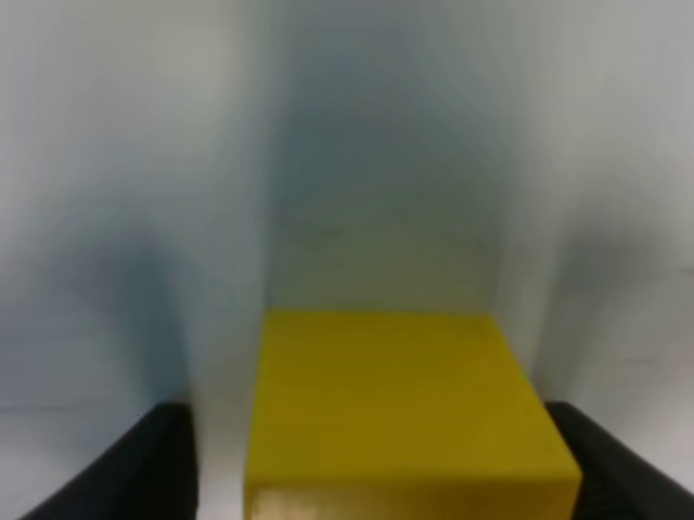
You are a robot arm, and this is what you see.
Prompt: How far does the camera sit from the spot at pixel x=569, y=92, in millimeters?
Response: Estimated at 95 mm.

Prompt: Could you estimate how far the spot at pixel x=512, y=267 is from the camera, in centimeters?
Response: Estimated at 10.8 cm.

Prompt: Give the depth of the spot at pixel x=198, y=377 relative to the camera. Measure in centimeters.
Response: The spot at pixel x=198, y=377 sits about 11.5 cm away.

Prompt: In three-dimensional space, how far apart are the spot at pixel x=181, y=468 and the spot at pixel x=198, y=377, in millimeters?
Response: I get 15 mm.

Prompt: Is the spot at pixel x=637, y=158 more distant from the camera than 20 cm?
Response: no

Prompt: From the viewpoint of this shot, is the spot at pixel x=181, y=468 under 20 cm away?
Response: yes

